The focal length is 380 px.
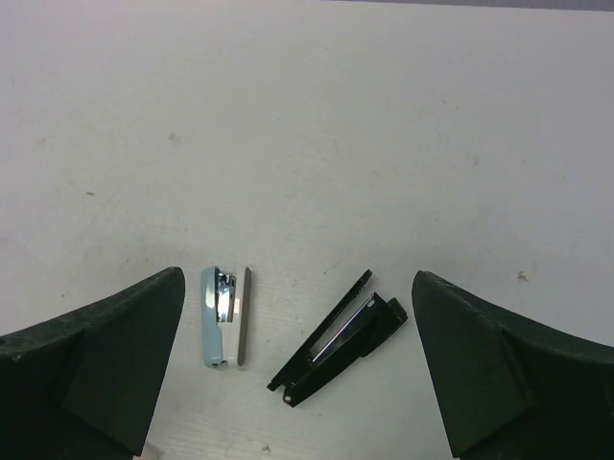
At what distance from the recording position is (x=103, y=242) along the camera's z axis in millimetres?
459

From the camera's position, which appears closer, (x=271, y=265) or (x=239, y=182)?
(x=271, y=265)

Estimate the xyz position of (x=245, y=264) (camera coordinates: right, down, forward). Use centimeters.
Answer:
(-6.8, 4.1, 43.0)

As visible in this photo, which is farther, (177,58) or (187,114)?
(177,58)

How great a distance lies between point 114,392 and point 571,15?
0.661 m

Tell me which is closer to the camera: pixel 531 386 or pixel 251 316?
pixel 531 386

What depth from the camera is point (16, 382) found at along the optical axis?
62 millimetres

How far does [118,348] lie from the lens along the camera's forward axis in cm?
9.6

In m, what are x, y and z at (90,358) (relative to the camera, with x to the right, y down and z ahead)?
(-0.048, 0.029, 0.083)

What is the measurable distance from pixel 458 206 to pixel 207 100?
353mm

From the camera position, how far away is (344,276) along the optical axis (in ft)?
1.358

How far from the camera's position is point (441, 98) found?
478 millimetres

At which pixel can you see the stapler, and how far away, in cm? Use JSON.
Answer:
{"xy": [338, 338], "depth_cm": 37.0}

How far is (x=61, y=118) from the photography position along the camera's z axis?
532mm

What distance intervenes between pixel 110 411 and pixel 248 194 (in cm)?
37.8

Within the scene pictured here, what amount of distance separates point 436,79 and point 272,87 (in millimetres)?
216

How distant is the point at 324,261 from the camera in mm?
422

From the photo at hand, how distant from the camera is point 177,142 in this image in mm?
496
